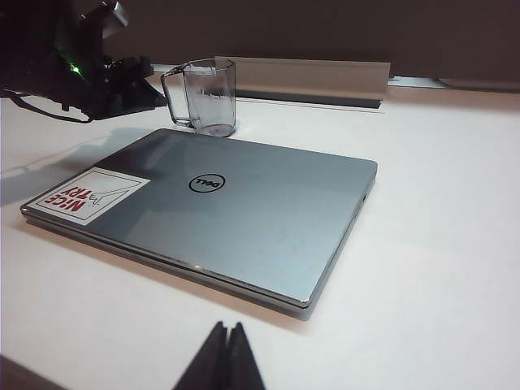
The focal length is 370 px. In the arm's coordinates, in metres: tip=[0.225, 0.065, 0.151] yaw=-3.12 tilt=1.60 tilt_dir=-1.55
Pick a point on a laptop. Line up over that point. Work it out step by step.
Laptop: at (249, 219)
Where the gripper would land: below the picture
Offset right in the picture ≈ -0.014 m
Offset up in the picture ≈ 0.224 m
Picture right, in the arm's axes = (cos(yaw), sin(yaw)) = (cos(-3.12), sin(-3.12)) = (-1.000, -0.022)
Picture up, in the arm's axes = (-sin(yaw), cos(yaw)) = (0.022, -1.000)
Move = offset right × picture right + offset up × picture up = -0.014 × (-1.000, -0.022) + 0.224 × (0.022, -1.000) = (0.019, -0.224) m
Goal = tip + move = (0.225, 0.065) + (0.019, -0.224) = (0.244, -0.159) m
Distance to move = √(0.019² + (-0.224)²) = 0.225 m
Lined up to begin with (within 0.02 m)? 0.225 ≥ 0.02, so no
